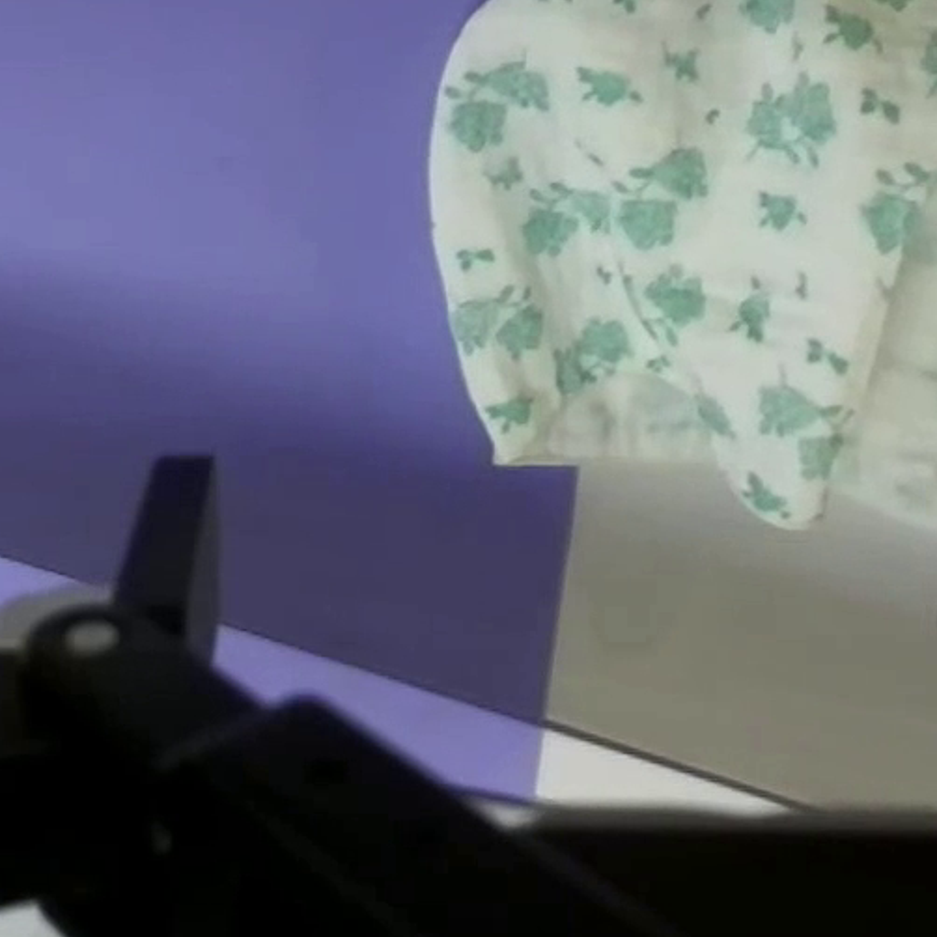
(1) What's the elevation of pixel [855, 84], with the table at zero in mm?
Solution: 48 mm
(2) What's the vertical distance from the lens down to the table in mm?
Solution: 343 mm
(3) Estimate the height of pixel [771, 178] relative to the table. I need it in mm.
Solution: 37 mm
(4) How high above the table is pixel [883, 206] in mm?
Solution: 57 mm
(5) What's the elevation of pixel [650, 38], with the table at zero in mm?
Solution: 30 mm
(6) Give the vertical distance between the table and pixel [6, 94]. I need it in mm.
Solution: 0 mm
